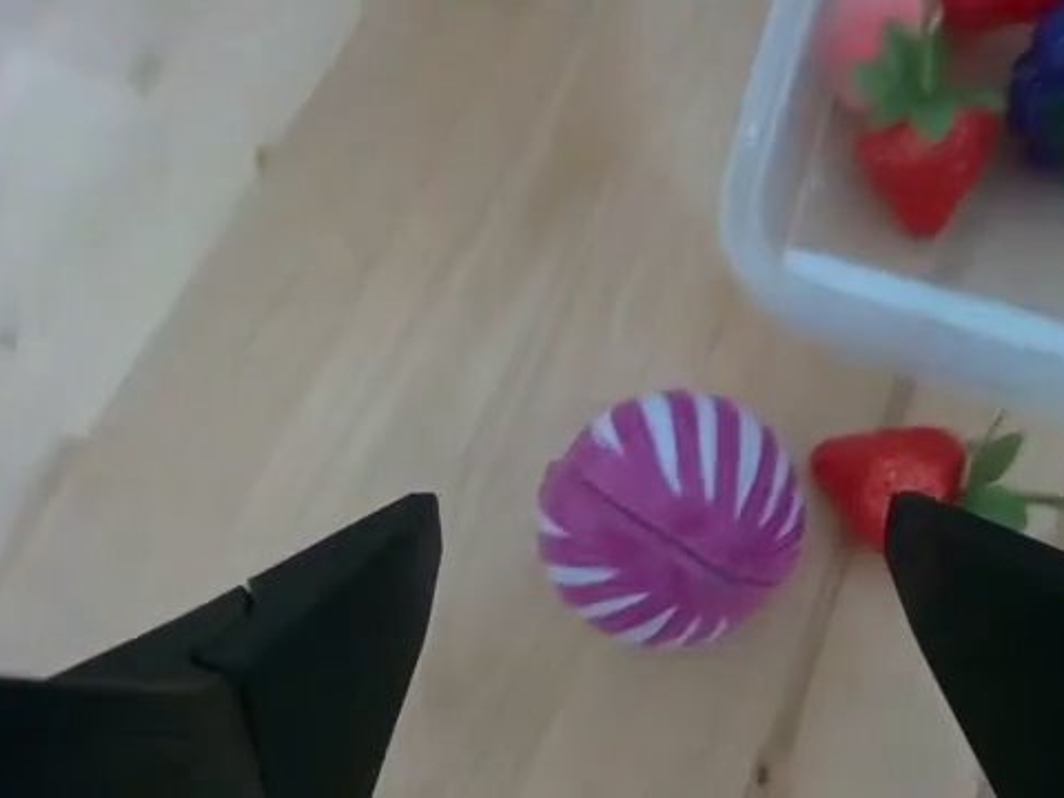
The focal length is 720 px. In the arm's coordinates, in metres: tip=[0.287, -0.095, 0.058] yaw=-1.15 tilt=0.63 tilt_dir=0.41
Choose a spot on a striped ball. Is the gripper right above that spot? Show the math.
Striped ball: at (670, 517)
Spot straight below the gripper: (657, 547)
Offset right in the image ≈ 0.002 m
Offset up in the image ≈ 0.005 m
Image right, in the arm's axes = (cos(yaw), sin(yaw)) = (cos(-1.15), sin(-1.15)) = (0.408, -0.913)
Image up, in the arm's axes = (-sin(yaw), cos(yaw)) = (0.913, 0.408)
Move = offset right × image right + offset up × image up = 0.002 × (0.408, -0.913) + 0.005 × (0.913, 0.408) = (0.005, 0.000) m
Goal = tip + move = (0.287, -0.095) + (0.005, 0.000) = (0.292, -0.095) m
Distance to move = √(0.005² + 0.000²) = 0.005 m
Lined up (within 0.02 m)? 0.005 < 0.02, so yes
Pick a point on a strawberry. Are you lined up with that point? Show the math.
Strawberry: at (898, 471)
Spot straight below the gripper: (657, 547)
Offset right in the image ≈ 0.055 m
Offset up in the image ≈ 0.018 m
Image right, in the arm's axes = (cos(yaw), sin(yaw)) = (cos(-1.15), sin(-1.15)) = (0.408, -0.913)
Image up, in the arm's axes = (-sin(yaw), cos(yaw)) = (0.913, 0.408)
Move = offset right × image right + offset up × image up = 0.055 × (0.408, -0.913) + 0.018 × (0.913, 0.408) = (0.039, -0.043) m
Goal = tip + move = (0.287, -0.095) + (0.039, -0.043) = (0.326, -0.138) m
Distance to move = √(0.039² + (-0.043)²) = 0.058 m
Lined up (within 0.02 m)? 0.058 ≥ 0.02, so no
